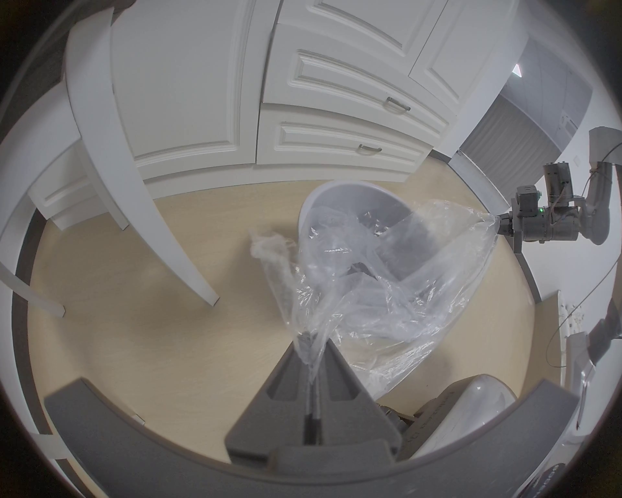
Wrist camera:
### Please tell me the depth of pixel (x=269, y=198) as seen from the camera. Measure in mm.
509

### How far from the camera would you say pixel (x=241, y=246) is? Measure in mm.
401

### Pixel (x=425, y=148) and pixel (x=256, y=133): which is further from the camera?
pixel (x=425, y=148)

### camera to pixel (x=380, y=146) longer than camera to pixel (x=418, y=378)?
Yep

### Distance, pixel (x=425, y=148) to pixel (x=418, y=378)? Measure in mm.
898

